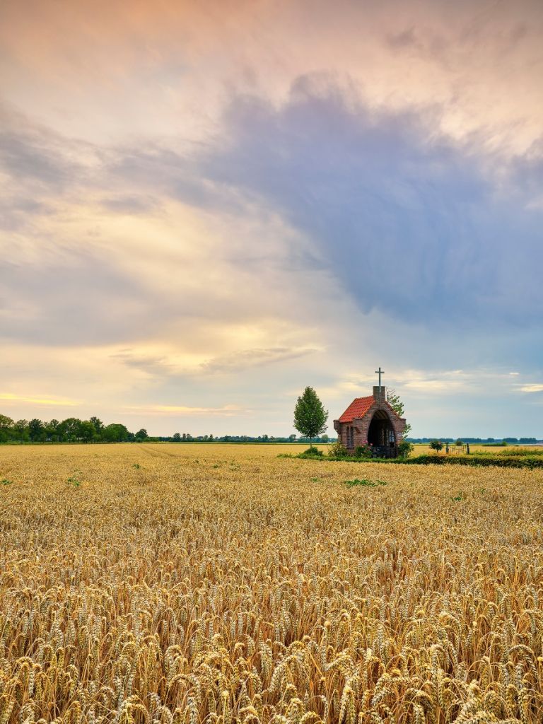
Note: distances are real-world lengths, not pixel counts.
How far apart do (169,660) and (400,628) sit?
232 centimetres

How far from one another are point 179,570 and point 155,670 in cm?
282

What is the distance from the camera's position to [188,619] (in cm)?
466

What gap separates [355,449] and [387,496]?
30949 millimetres

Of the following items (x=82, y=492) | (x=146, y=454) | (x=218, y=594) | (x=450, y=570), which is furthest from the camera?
(x=146, y=454)

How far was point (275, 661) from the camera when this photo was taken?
11.3ft

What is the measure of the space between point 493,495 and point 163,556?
12.2 m

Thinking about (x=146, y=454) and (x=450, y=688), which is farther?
(x=146, y=454)

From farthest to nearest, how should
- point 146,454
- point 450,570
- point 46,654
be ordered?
1. point 146,454
2. point 450,570
3. point 46,654

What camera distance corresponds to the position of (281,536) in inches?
324

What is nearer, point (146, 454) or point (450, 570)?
point (450, 570)

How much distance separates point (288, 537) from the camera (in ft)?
26.2

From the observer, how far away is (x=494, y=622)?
4273 millimetres

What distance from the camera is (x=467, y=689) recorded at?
2.76 metres

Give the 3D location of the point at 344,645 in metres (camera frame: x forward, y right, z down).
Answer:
(4.11, 0.64, 2.48)

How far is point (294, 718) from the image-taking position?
2.64 m

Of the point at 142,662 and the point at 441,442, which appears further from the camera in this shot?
the point at 441,442

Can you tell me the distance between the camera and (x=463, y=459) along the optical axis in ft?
116

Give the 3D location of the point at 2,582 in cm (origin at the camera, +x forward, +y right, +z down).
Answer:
(597, -343, 280)

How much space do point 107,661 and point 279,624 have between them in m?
1.43

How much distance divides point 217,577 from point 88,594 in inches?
58.6

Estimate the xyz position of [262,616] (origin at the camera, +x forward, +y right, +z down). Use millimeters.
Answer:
(4555, -86, 2475)

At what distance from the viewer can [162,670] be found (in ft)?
13.0
